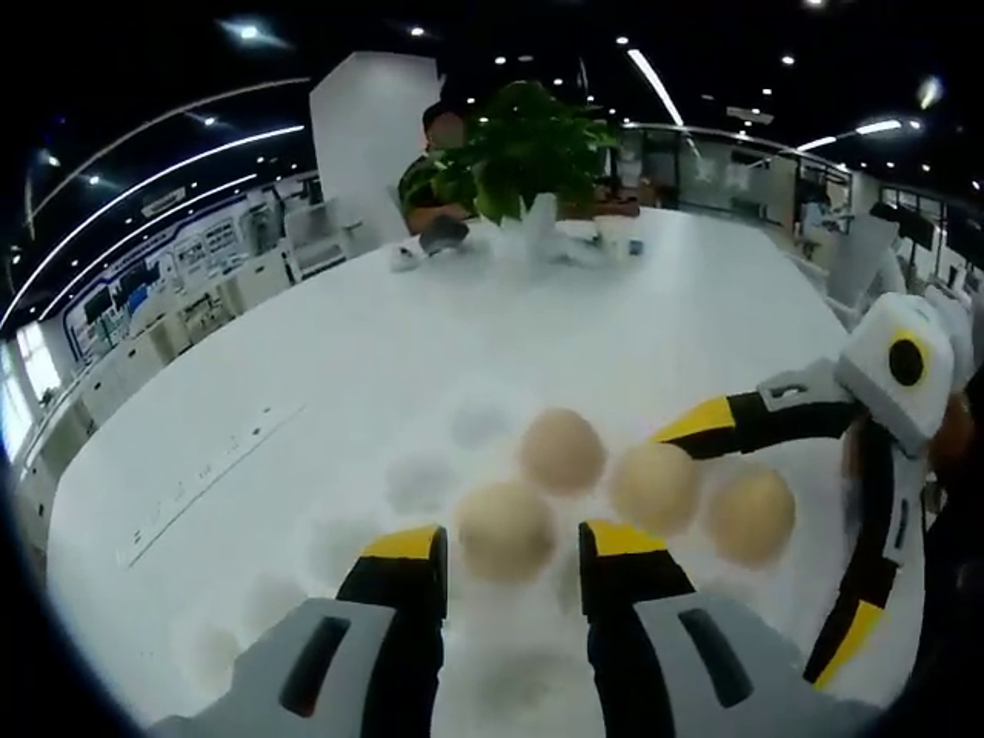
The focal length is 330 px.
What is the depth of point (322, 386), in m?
0.302
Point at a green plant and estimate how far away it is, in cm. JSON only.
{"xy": [538, 145], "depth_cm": 40.5}
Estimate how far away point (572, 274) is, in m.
0.497
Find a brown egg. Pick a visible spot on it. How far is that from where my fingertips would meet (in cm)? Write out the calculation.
Where the fingertips would meet: pixel (499, 500), depth ≈ 12.4 cm
Brown egg: pixel (561, 452), depth ≈ 14.6 cm
Ahead = object depth - fingertip depth = 14.6 - 12.4 = 2.2 cm
Right of the fingertips ≈ 2.9 cm
Down from the fingertips ≈ -1.4 cm
Total distance = √(ahead² + right² + down²) = √(2.2² + 2.9² + (-1.4)²) = 3.9 cm
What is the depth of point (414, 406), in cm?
26.2
